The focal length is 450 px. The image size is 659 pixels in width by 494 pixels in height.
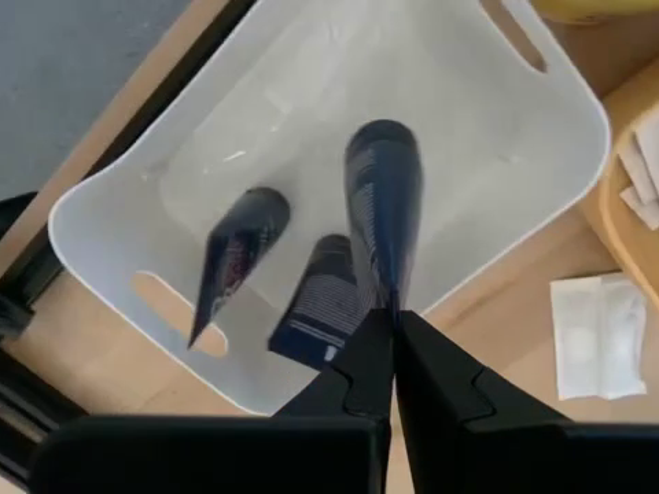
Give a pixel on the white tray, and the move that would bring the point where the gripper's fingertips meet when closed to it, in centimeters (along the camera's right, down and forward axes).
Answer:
(113,247), offset (-11.7, -2.0, 10.5)

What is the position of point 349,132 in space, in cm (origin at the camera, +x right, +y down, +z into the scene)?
(1.1, -6.1, 23.5)

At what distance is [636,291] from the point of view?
0.25 meters

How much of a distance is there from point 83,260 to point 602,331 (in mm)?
287

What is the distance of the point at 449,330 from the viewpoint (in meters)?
0.27

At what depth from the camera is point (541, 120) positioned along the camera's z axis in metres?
0.21

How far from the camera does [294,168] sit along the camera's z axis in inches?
9.62

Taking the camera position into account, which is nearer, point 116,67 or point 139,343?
point 139,343

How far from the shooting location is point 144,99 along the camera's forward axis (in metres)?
0.24

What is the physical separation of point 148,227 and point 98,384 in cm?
14.0

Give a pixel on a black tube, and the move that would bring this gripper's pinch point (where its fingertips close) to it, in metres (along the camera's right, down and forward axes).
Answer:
(382,194), offset (0.000, -0.035, 0.014)

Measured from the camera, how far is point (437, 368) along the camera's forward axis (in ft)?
0.24

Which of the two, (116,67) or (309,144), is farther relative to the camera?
(116,67)

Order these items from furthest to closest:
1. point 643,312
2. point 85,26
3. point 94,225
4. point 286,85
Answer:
point 85,26
point 643,312
point 286,85
point 94,225

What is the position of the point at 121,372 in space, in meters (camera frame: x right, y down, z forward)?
(-0.141, 0.086, 0.306)

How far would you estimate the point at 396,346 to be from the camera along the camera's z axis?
0.09 meters

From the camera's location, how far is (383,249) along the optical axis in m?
0.11

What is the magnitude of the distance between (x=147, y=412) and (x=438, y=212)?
0.24 meters
